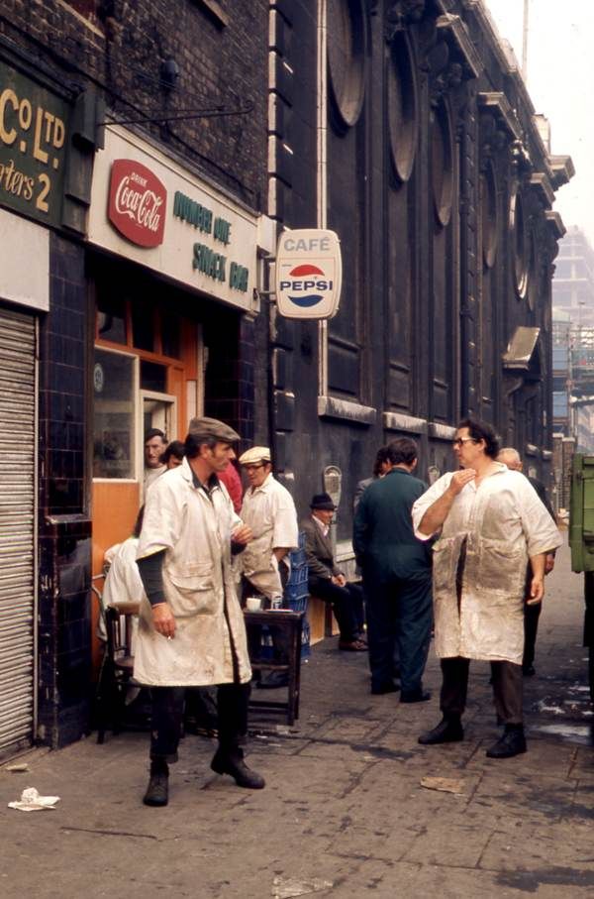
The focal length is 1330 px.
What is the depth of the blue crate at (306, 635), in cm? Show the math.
Opposite edges: (305, 615), (305, 660)
Real size: about 39.0 cm
Size in pixels = 660 - 615 = 45 px
Distance from the camera = focal length * real size / size in pixels = 1330 * 39.0 / 45 = 1152.7 cm
